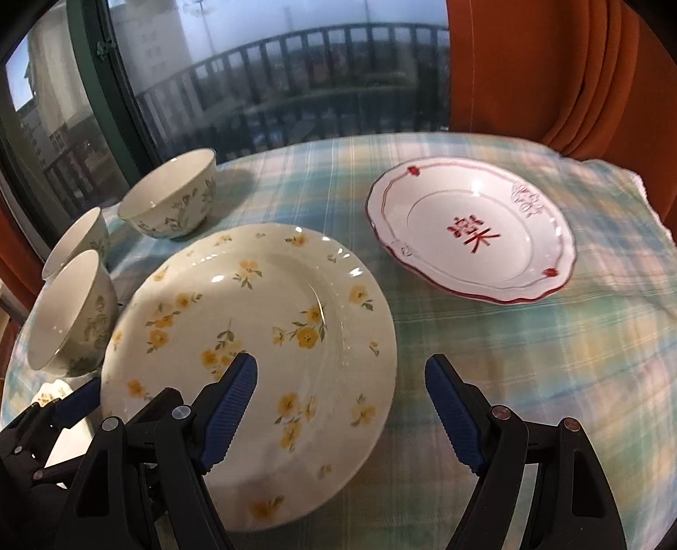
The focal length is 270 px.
Operator: How far is it from the table at (539, 359) over to the spot at (415, 71)? Tell me briefly.
Robot: Estimated: 20.1 inches.
Operator: What's the camera's distance to the table at (539, 359)? Answer in a sentence.
Robot: I'd estimate 5.2 inches.
Operator: The spot at (359, 461) is how far from the camera? Tell me briefly.
Robot: Approximately 3.6 inches.
Operator: Which is closest to the camera between the spot at (415, 71) and the spot at (164, 121)? Tell me briefly.
Robot: The spot at (415, 71).
Operator: Estimate how far from the lens the spot at (256, 335) is. Answer in a sentence.
Robot: That's 6.6 inches.
Operator: please estimate depth for the spot at (482, 81)
Tell me briefly.
Robot: Approximately 10.5 inches.
Operator: For this image, determine the depth of the spot at (404, 394). Answer in a sentence.
Robot: I'd estimate 5.4 inches.
Operator: Estimate depth: the spot at (486, 403). Answer in a sentence.
Robot: Its depth is about 2.9 inches.
